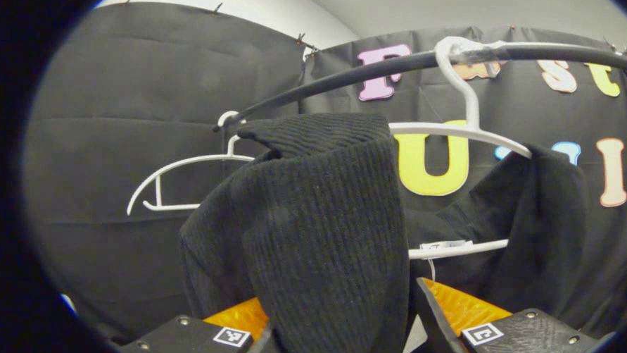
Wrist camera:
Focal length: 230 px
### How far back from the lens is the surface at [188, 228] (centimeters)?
13.4 centimeters

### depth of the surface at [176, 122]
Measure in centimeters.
84.7 centimeters

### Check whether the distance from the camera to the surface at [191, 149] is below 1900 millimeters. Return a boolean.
true

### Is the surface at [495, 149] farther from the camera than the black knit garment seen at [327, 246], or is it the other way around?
the surface at [495, 149]

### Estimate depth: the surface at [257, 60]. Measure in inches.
46.5 inches

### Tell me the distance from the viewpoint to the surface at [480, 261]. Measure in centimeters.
16.4 centimeters

